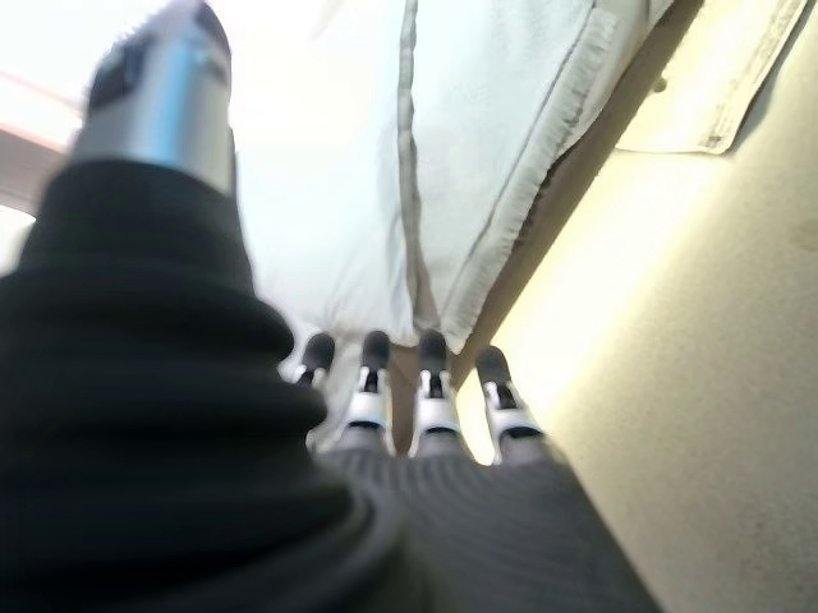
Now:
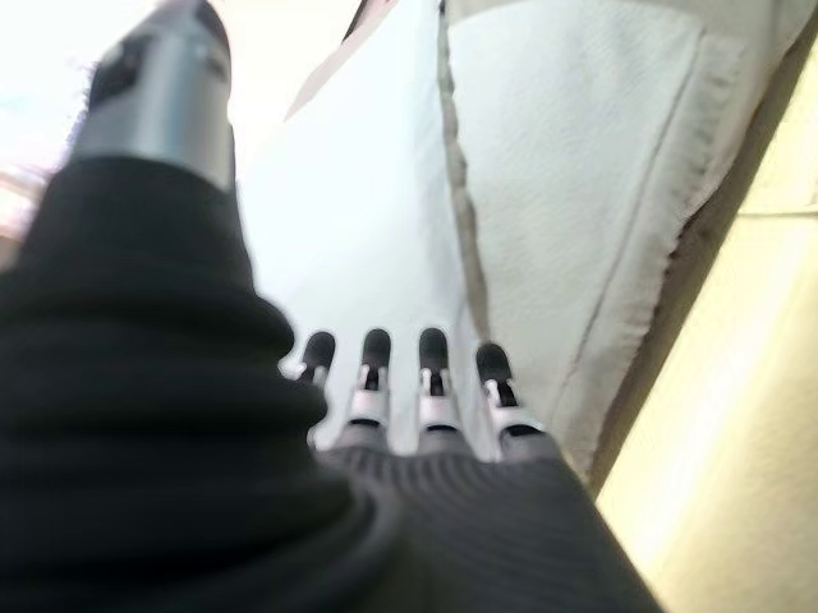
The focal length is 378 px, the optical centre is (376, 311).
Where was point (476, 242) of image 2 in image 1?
[414, 172]
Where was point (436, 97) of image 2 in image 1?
[398, 54]
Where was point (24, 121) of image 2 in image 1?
[67, 37]
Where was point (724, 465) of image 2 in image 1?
[587, 340]
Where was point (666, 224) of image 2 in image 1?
[540, 161]
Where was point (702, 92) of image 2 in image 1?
[582, 58]
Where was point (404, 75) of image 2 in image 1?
[378, 29]
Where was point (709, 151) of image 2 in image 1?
[582, 105]
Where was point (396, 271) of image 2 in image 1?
[359, 191]
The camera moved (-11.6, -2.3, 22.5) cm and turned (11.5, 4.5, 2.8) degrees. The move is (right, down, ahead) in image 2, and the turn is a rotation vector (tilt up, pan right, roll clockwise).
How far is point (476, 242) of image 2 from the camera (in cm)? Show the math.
Same point in image 1: (414, 172)
Lens distortion: small
Corrected for the turn = (414, 172) rotated by (-11.5, -4.5, -2.8) degrees = (378, 253)
Disparity in x = 378 - 476 = -98 px
Pixels from centre = 378 - 376 = 2 px
Depth = (focal length * move right - pixels from centre * move ahead) / disparity = (378 * (-11.6) - 2 * 22.5) / (-98) = (-4384.8 - 45) / (-98) = -4429.8 / (-98) = 45.2 cm
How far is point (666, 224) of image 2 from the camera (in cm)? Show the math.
Same point in image 1: (540, 161)
Lens distortion: small
Corrected for the turn = (540, 161) rotated by (-11.5, -4.5, -2.8) degrees = (493, 240)
Disparity in x = 493 - 666 = -173 px
Pixels from centre = 493 - 376 = 117 px
Depth = (focal length * move right - pixels from centre * move ahead) / disparity = (378 * (-11.6) - 117 * 22.5) / (-173) = (-4384.8 - 2632.5) / (-173) = -7017.3 / (-173) = 40.6 cm
